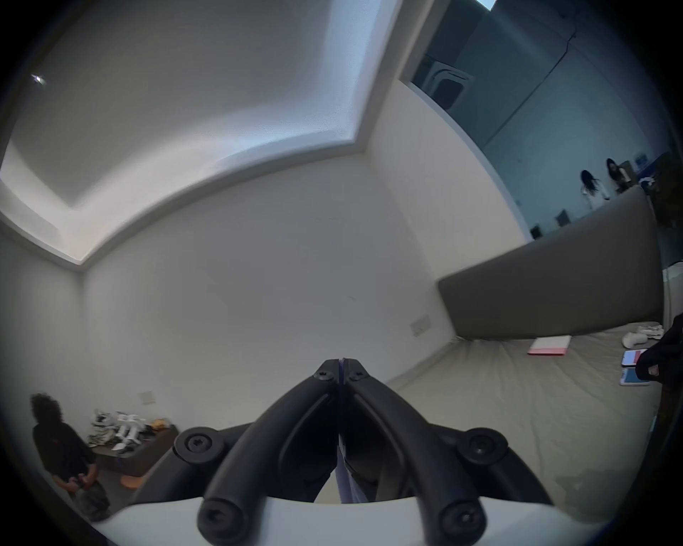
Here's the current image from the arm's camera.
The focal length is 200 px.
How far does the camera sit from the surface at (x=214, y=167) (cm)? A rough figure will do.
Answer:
131cm
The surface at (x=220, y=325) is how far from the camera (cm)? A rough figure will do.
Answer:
114cm
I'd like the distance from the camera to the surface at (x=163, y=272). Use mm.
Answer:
1135mm
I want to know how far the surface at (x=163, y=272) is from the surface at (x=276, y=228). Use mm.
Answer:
957mm
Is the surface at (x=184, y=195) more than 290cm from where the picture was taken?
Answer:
no
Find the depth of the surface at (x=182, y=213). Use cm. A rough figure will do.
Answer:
127cm
